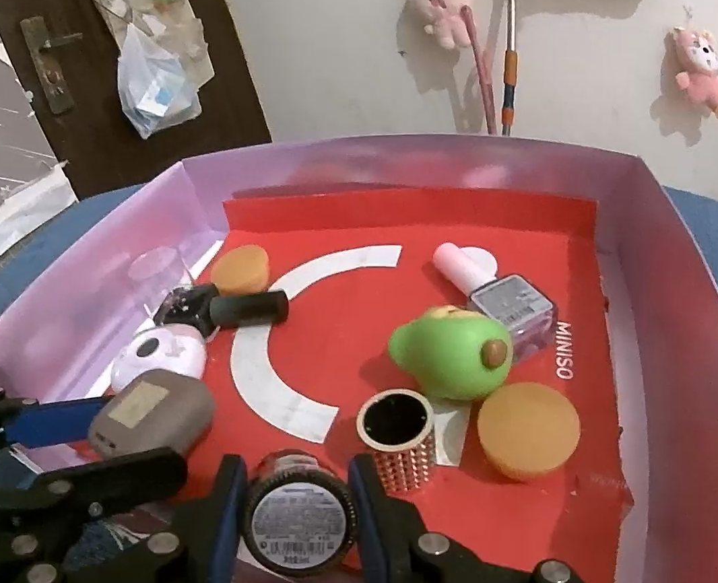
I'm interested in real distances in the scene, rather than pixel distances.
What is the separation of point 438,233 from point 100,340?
22.8 cm

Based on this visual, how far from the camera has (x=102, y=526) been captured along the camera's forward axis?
13.3 cm

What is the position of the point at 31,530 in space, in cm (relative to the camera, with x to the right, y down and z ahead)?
(-8.3, 5.9, 6.8)

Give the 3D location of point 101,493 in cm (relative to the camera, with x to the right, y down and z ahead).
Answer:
(-7.5, 5.8, 9.3)

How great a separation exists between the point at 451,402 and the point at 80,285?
0.22 m

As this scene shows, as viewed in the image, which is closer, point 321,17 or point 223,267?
point 223,267

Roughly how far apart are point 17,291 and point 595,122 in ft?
4.50

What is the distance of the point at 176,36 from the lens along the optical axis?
887 millimetres

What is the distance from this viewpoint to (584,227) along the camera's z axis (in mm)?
218

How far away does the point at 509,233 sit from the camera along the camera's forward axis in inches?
9.39

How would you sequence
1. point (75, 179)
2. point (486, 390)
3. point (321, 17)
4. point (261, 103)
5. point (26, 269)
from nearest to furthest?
point (486, 390) → point (26, 269) → point (75, 179) → point (321, 17) → point (261, 103)

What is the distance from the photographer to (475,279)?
19.7cm

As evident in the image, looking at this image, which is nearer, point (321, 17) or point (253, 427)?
point (253, 427)

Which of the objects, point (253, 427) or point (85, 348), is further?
point (85, 348)

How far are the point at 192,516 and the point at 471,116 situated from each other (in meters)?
1.31

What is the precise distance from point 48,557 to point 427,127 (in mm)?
1363

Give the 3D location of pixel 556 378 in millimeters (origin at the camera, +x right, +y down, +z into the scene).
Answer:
(86, 33, 161)

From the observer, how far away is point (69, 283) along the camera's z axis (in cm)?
20.8

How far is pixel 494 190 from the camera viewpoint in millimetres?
230

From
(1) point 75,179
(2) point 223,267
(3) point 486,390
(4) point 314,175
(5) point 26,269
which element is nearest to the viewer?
(3) point 486,390

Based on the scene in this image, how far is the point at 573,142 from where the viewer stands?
1.08 m

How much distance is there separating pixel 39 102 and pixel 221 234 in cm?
71.3

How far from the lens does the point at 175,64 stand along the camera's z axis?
2.687 feet
